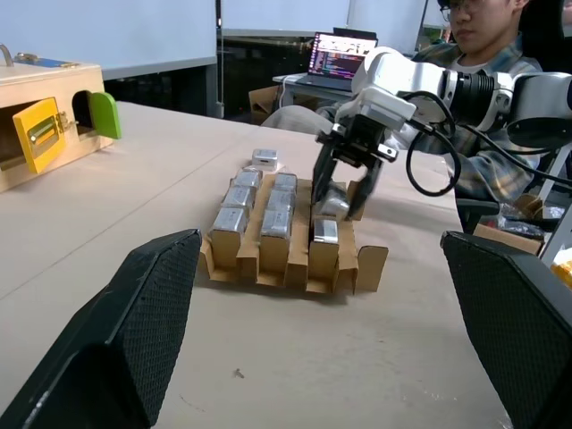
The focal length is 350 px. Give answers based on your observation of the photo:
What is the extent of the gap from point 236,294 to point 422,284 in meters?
0.181

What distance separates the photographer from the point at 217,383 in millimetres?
239

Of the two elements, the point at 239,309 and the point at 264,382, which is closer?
the point at 264,382

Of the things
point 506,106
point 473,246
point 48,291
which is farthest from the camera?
point 506,106

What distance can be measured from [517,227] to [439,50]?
2.721 feet

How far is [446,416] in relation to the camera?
0.757ft

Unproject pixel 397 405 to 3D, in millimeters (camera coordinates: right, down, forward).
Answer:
(75, 126, 235)

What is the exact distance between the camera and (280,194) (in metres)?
0.368

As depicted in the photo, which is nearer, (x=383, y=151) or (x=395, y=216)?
(x=383, y=151)

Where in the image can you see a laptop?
(340,58)

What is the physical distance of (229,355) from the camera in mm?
260

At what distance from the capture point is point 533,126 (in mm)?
352

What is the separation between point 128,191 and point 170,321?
437 millimetres

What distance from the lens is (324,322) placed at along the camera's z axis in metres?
0.296

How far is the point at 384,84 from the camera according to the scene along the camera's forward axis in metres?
0.331

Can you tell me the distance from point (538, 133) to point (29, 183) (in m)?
0.614

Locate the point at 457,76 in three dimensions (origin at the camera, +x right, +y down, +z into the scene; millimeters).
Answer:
(181, -150, 368)

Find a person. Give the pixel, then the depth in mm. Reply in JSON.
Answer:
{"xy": [465, 37], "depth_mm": 885}

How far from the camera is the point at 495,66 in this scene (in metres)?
0.893
